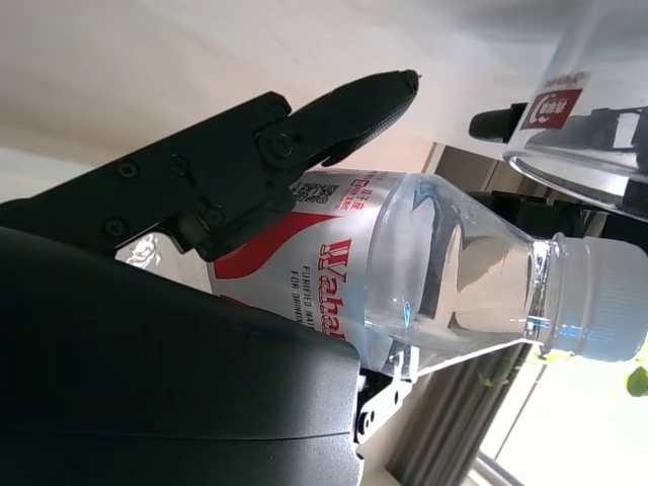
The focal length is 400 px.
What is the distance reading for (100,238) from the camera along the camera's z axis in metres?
0.068

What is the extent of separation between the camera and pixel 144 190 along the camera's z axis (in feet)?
0.238

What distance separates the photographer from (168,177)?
7.5cm
